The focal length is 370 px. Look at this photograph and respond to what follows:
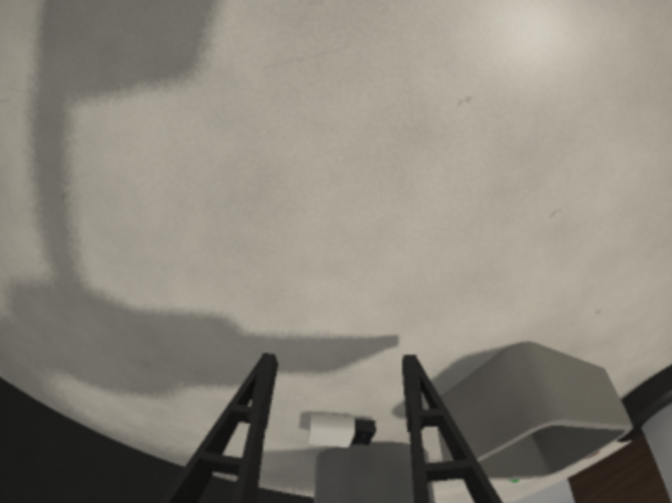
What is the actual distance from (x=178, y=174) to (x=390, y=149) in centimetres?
5.7

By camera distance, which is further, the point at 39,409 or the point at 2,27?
the point at 39,409

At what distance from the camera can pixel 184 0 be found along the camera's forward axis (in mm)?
64

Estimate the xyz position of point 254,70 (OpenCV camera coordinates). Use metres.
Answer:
(-0.019, -0.041, 0.074)

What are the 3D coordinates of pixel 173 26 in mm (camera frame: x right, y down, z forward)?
(-39, -50, 67)

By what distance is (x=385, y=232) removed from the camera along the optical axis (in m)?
0.101

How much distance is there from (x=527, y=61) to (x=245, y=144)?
0.235 feet

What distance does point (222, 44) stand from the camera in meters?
0.071

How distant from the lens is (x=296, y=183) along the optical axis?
0.303ft

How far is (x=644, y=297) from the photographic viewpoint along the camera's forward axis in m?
0.119

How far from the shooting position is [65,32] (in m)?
0.066

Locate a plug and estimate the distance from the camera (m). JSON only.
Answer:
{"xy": [340, 431], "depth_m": 0.161}

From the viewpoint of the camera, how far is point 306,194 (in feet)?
0.310

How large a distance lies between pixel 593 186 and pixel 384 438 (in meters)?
0.168

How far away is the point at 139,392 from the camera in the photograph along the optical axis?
172 mm

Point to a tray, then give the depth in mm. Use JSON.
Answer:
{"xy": [532, 402], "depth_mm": 112}

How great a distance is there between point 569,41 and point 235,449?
0.264 m
